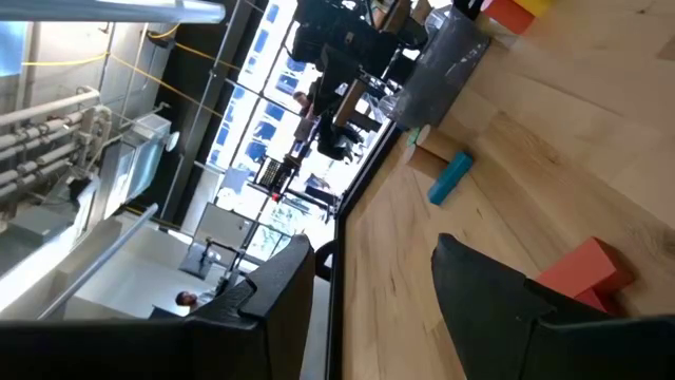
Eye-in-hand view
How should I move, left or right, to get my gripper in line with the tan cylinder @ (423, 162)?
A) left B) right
B
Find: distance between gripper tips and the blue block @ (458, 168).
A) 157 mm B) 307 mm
B
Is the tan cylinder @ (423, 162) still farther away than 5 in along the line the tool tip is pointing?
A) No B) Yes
B
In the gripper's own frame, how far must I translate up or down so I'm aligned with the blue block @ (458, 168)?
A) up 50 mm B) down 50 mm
B
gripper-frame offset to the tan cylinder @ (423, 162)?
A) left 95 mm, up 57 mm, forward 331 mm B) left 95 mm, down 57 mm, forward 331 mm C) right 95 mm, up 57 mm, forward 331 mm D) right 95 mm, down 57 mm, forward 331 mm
D
